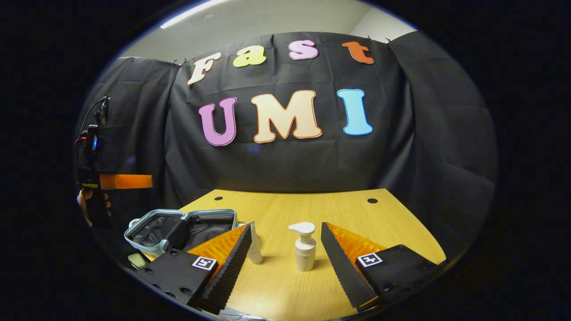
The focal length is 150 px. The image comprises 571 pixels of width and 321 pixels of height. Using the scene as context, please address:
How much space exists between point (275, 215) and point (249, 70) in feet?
3.345

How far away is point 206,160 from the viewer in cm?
87.7

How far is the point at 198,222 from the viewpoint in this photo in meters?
0.495

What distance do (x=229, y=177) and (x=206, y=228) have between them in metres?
0.456

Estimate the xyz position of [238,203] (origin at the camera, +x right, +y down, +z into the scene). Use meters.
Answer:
(-0.261, 0.242, 0.752)

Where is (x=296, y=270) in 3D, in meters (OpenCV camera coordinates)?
(0.031, 0.331, 0.294)

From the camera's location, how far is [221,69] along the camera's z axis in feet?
2.506

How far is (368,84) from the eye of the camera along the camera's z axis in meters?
0.650

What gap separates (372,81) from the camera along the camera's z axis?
638 mm

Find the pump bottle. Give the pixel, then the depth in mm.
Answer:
[304,249], 251 mm

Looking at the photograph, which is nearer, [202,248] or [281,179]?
[202,248]

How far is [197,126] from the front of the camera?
0.840 meters

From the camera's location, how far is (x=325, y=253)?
352 mm

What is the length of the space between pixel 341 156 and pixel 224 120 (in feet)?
2.443

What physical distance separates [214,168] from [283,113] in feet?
1.977

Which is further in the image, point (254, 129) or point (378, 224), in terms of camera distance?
point (254, 129)

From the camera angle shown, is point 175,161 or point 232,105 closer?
point 232,105

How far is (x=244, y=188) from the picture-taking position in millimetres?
890
